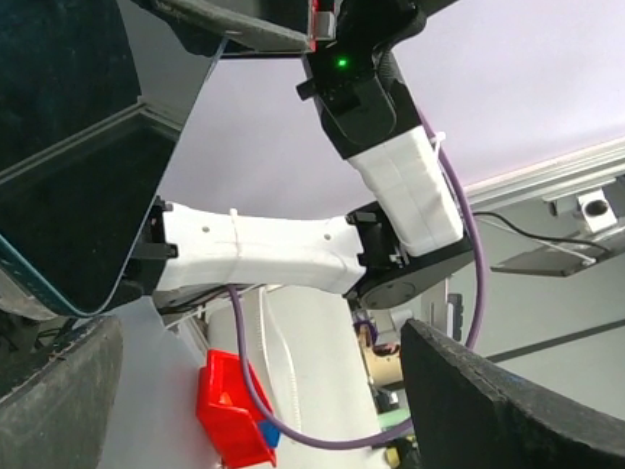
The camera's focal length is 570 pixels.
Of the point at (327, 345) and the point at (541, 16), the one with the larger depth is the point at (327, 345).
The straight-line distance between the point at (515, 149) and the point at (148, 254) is 57.5 cm.
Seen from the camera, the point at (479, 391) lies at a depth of 9.7 cm.
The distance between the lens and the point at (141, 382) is 68.6 cm.
